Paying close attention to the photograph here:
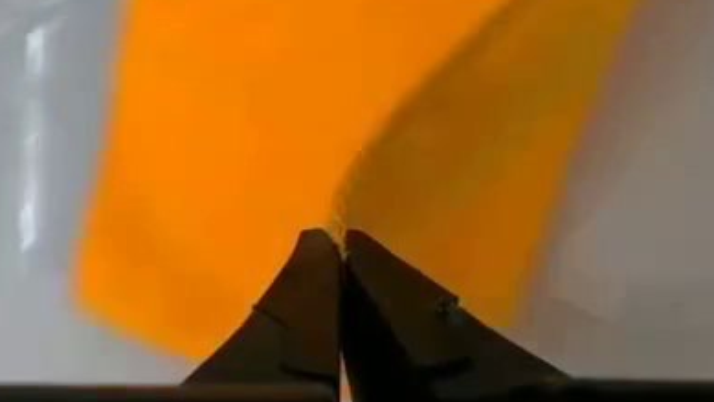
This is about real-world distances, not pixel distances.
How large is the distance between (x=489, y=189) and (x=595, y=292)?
43mm

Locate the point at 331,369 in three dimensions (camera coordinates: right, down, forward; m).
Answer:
(-0.003, 0.017, 0.062)

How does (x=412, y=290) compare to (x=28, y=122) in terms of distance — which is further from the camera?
(x=28, y=122)

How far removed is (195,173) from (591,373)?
163 mm

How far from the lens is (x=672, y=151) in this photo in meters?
0.189

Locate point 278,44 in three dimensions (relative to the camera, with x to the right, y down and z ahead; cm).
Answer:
(-3.3, -6.5, 24.1)

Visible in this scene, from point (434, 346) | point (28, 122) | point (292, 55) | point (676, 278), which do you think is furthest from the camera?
point (28, 122)

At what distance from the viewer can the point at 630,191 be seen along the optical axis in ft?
0.631

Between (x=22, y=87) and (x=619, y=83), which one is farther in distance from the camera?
(x=22, y=87)

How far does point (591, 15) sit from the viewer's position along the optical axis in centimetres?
20.1

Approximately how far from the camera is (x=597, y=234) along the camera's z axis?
0.194m

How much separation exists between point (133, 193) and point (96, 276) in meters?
0.043

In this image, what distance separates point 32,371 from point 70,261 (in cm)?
5.8

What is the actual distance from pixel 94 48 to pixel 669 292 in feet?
0.923

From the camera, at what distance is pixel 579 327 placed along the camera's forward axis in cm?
19.2

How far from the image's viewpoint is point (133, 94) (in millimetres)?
273

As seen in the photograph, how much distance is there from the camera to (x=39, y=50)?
32.2 centimetres

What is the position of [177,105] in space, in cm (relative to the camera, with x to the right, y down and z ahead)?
(-8.2, -4.3, 26.0)

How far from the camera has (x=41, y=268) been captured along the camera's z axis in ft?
0.953

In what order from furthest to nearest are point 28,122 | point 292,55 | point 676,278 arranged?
point 28,122 → point 292,55 → point 676,278

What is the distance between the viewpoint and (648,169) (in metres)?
0.191

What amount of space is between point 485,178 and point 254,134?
0.313 feet

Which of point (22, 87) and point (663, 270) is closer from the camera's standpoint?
point (663, 270)
